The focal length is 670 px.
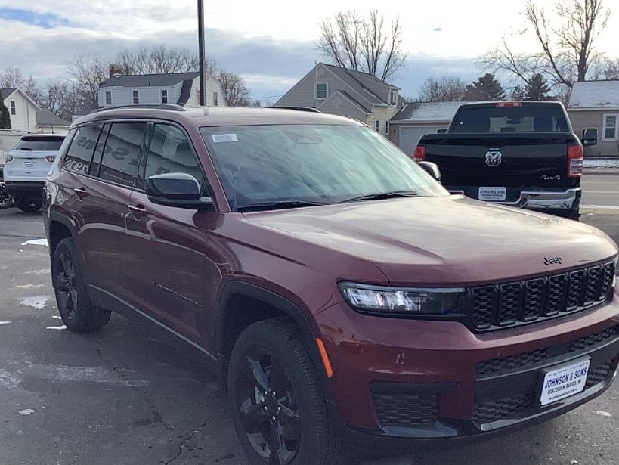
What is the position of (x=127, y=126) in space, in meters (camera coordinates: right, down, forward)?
(-1.29, -0.75, 4.74)

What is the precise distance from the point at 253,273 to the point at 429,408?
3.34 ft

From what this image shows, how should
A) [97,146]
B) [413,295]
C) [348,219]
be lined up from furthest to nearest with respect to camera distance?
[97,146], [348,219], [413,295]

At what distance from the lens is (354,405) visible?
2.65 m

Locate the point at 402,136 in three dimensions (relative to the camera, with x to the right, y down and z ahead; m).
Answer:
(6.91, -7.12, 49.46)

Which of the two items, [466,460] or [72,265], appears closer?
[466,460]

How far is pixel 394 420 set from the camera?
2641mm

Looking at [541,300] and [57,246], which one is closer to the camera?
[541,300]

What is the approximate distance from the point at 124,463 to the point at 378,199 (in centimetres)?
200

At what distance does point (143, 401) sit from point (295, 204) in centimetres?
168

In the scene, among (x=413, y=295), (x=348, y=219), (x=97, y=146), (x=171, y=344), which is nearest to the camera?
(x=413, y=295)

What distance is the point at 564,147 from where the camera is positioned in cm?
752

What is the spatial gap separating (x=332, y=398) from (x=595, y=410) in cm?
206

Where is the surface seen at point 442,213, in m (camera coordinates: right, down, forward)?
(0.71, -0.10, 3.56)

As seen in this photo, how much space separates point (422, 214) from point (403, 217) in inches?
6.0

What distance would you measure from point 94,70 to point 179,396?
78276 mm

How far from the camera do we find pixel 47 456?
11.6ft

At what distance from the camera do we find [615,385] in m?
4.30

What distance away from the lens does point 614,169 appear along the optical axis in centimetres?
2805

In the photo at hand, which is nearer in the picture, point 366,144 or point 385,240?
point 385,240

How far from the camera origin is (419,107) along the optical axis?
50.1 metres

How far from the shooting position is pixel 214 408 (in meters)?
4.10

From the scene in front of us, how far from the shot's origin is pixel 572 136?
25.7ft
